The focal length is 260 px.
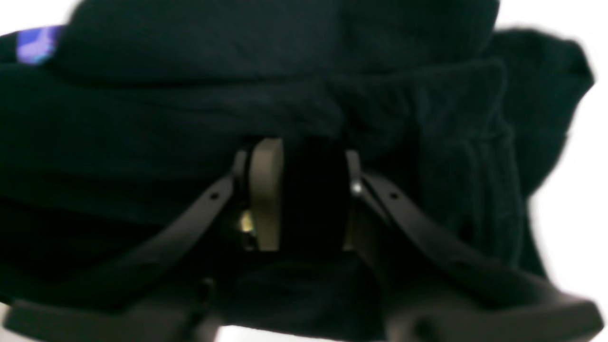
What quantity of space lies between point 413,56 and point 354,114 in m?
0.038

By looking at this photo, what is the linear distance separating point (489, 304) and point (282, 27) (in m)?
0.121

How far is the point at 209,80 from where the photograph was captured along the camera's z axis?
122mm

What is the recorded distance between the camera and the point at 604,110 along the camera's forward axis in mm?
141

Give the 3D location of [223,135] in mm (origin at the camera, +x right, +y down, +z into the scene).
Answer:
(-39, -17, 124)

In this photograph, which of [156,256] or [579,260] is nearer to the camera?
[156,256]

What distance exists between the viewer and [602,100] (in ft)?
0.464

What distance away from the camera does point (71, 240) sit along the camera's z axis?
0.455ft

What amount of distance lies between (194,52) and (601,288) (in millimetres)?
260

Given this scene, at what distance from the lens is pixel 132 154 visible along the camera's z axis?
12.6 centimetres

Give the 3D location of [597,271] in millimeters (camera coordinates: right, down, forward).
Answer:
(173, 59, 150)

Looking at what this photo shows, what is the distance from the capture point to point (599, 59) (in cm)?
13.9

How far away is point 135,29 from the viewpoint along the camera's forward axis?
0.389 ft

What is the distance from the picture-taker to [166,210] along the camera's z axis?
0.134 m

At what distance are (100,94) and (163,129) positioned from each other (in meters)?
0.035

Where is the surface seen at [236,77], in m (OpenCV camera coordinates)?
(-0.032, -0.044, 0.121)

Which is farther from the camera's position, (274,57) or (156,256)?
(274,57)

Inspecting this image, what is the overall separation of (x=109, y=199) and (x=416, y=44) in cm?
16.5

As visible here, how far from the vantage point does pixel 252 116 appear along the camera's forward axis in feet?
0.398

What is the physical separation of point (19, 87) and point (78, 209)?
0.216ft
